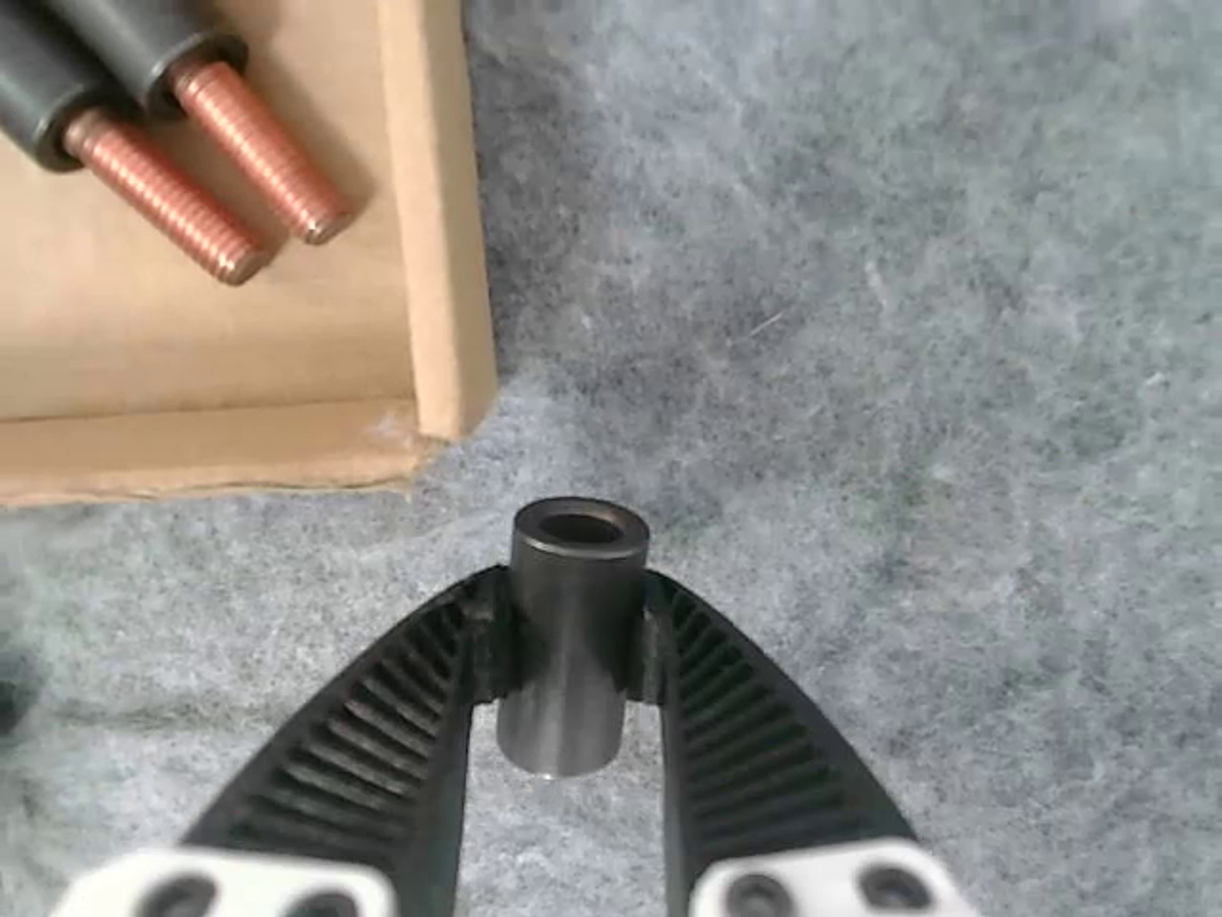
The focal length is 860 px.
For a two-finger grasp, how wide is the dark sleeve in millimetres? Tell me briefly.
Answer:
Approximately 17 millimetres.
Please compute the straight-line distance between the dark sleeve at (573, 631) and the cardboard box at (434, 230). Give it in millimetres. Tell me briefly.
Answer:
Estimated: 55 millimetres.
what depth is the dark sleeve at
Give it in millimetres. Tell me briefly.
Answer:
Roughly 116 millimetres from the viewpoint.
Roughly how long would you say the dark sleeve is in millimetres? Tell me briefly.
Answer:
40 millimetres end to end.
